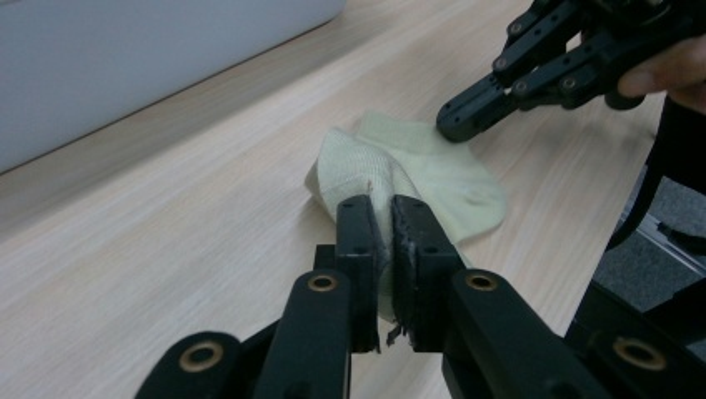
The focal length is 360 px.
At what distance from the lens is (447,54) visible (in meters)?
0.284

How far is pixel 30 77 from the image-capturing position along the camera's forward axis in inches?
5.44

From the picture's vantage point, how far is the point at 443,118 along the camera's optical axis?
0.707ft

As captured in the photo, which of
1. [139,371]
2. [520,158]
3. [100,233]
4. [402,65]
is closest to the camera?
[139,371]

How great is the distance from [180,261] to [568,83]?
20.8 centimetres

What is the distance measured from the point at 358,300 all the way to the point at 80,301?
0.138 meters

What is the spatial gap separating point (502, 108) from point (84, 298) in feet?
0.734

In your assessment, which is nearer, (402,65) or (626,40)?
(626,40)

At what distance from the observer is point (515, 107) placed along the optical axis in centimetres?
20.4

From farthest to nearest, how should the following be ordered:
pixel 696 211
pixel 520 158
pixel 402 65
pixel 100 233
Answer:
pixel 696 211 > pixel 402 65 > pixel 520 158 > pixel 100 233

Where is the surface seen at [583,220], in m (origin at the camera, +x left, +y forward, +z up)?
(-0.144, 0.225, -0.013)

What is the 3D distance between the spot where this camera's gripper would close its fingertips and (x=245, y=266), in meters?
0.085

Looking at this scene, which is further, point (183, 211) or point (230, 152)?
point (230, 152)

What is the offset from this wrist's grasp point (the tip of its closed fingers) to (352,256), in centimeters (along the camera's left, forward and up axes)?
(1.0, -4.1, -0.4)

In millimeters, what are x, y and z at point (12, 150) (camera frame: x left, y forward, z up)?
(148, 156, 21)

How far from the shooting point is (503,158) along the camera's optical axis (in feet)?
0.784

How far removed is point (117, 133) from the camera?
0.190 meters

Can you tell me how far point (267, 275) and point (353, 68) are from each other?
0.516ft

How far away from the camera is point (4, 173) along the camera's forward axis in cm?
16.8

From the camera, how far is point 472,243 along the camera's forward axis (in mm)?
201

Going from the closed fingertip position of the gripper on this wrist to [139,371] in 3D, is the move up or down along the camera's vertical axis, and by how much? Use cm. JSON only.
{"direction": "down", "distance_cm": 6.0}

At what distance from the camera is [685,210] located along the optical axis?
1073 mm

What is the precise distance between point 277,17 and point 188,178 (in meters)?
0.111

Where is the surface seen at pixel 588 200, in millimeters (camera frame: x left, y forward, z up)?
(-154, 235, 0)

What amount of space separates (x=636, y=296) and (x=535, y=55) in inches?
38.87

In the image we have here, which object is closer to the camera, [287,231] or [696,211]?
[287,231]

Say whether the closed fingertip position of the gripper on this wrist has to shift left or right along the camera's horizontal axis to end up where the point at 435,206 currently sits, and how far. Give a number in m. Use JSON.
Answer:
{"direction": "right", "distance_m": 0.037}
